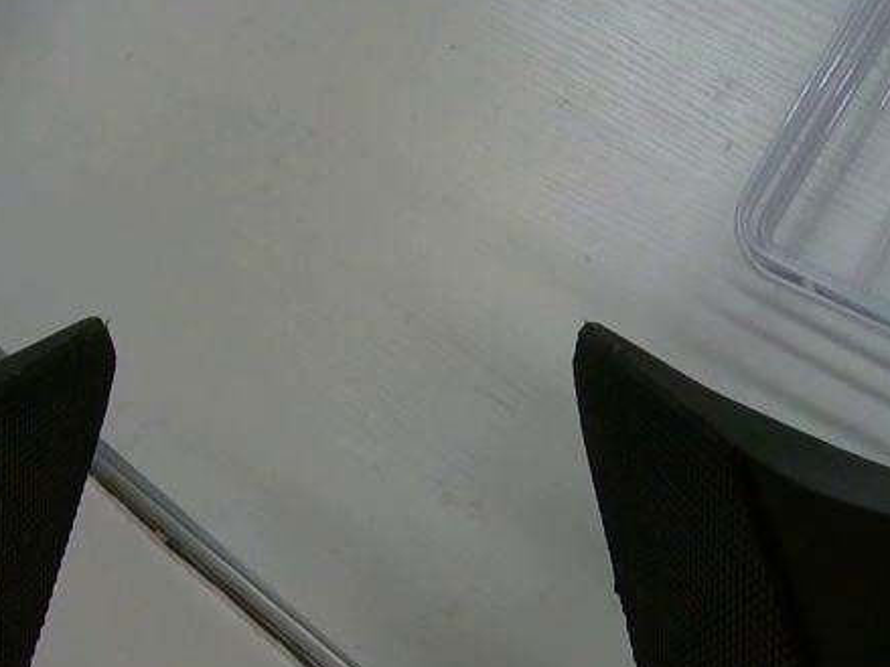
the dish rack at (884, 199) forward offset from the gripper tips along the gripper's pointing direction: 149 mm.
side offset from the jaws to the dish rack: Right by 222 mm.
